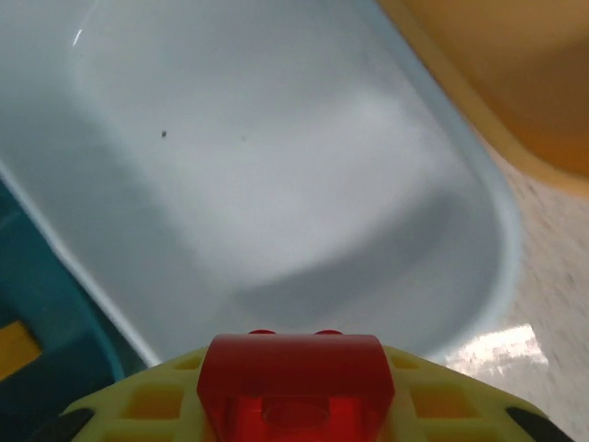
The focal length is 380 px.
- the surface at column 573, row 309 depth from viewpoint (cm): 18
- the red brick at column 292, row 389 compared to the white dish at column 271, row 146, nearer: red brick
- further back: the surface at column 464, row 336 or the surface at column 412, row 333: surface at column 412, row 333
